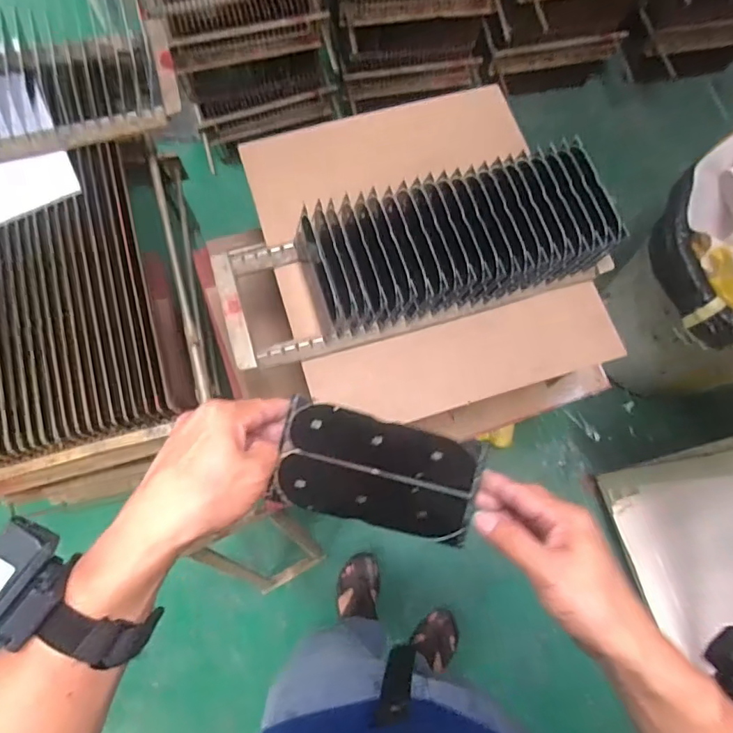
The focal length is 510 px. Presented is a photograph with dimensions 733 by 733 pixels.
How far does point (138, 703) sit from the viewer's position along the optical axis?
4.080ft

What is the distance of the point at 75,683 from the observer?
27.1 cm

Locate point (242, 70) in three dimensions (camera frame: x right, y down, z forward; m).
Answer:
(-0.337, -0.801, 1.388)

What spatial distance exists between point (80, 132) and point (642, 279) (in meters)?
1.132

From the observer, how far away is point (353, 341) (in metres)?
0.694

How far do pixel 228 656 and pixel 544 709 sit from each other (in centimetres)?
75.7

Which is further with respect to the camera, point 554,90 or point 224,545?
point 554,90

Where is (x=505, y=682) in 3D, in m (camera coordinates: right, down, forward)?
(0.329, 0.748, 1.213)

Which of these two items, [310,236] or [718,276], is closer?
[310,236]

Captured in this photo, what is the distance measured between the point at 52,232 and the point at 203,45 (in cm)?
83.3

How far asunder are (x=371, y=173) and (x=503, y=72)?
3.511 ft

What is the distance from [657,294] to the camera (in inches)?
44.02

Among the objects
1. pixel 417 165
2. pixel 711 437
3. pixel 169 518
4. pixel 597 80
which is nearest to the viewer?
pixel 169 518

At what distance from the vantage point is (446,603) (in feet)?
4.268

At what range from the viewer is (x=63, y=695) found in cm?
26.7

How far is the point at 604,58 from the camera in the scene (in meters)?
1.707

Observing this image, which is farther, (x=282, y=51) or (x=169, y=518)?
(x=282, y=51)

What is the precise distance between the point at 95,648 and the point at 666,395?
1.362m

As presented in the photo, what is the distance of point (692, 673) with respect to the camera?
0.308 metres

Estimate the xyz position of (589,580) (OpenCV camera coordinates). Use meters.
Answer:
(0.141, 0.135, 0.323)

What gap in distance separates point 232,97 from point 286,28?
0.870 ft

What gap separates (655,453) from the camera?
143.6cm

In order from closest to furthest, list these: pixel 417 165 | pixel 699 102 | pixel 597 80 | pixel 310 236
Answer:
pixel 310 236, pixel 417 165, pixel 699 102, pixel 597 80
